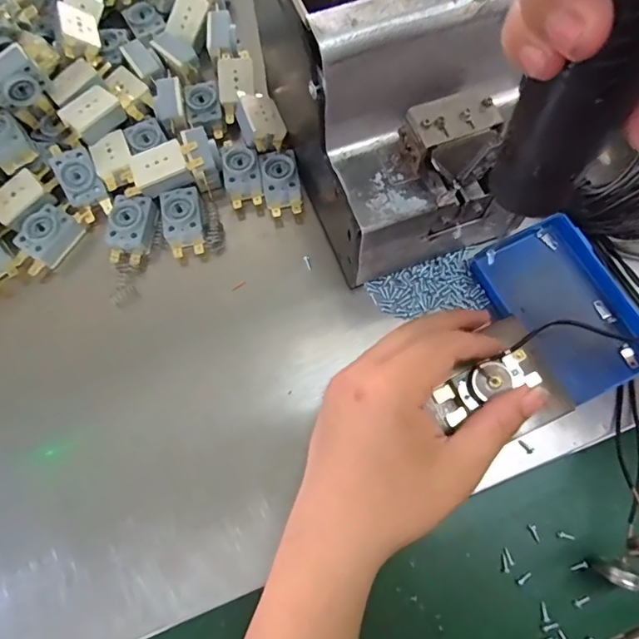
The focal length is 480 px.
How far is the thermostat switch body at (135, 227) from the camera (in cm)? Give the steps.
Opposite edges: (134, 196), (134, 266)
True size ≈ 4.9 cm
Size in the image = 266 - 196 = 70 px
Distance from the camera = focal length × true size / size in the image = 480 × 4.9 / 70 = 33.6 cm
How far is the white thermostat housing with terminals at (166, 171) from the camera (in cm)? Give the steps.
Opposite edges: (134, 184), (201, 158)
True size ≈ 5.1 cm
Size in the image = √((201 - 134)² + (184 - 158)²) = 72 px
Distance from the camera = focal length × true size / size in the image = 480 × 5.1 / 72 = 34.0 cm
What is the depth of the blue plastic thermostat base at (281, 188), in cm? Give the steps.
Opposite edges: (269, 153), (280, 216)
True size ≈ 4.6 cm
Size in the image = √((280 - 269)² + (216 - 153)²) = 64 px
Distance from the camera = focal length × true size / size in the image = 480 × 4.6 / 64 = 34.5 cm
